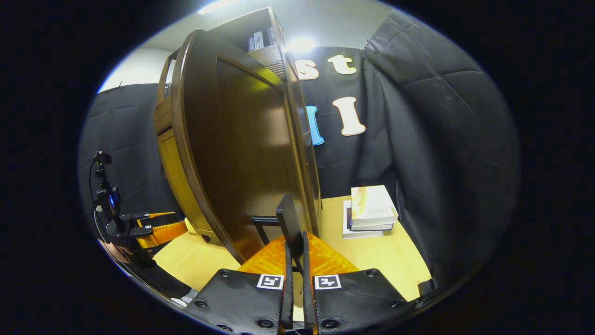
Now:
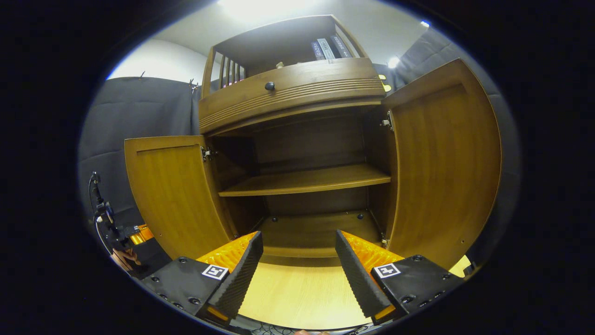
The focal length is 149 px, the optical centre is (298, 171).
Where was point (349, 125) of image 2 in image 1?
hidden
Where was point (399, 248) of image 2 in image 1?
hidden
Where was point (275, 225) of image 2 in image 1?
hidden
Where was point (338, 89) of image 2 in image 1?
hidden
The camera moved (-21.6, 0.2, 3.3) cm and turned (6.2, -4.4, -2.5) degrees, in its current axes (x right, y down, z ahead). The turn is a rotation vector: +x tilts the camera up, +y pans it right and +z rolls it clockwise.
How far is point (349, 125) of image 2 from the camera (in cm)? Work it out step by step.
In image 1: hidden, so can't triangulate
Depth ~ 68.0 cm
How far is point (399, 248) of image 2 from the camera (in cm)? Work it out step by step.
In image 1: hidden, so can't triangulate
Depth ~ 27.8 cm
